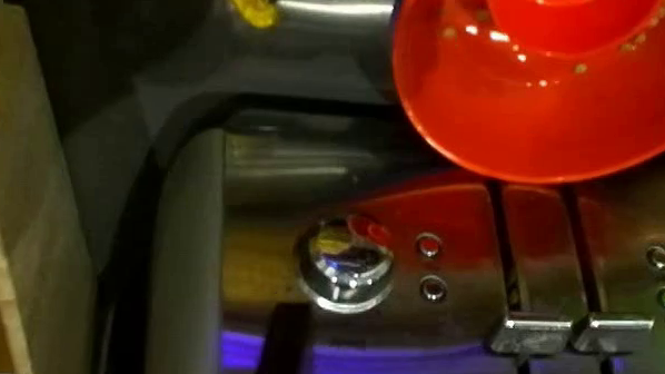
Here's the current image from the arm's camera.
Seen from the camera, the spot at column 583, row 248 lies at a depth of 32 cm.
The red bowl seen at column 563, row 120 has a depth from the camera of 34 cm.
From the viewpoint of this photo, the round chrome knob seen at column 346, row 263 is 29 cm away.
In the depth comparison of the spot at column 56, row 72 and the spot at column 519, row 314, the closer one is the spot at column 519, row 314.
The depth of the spot at column 479, row 262 is 31 cm.
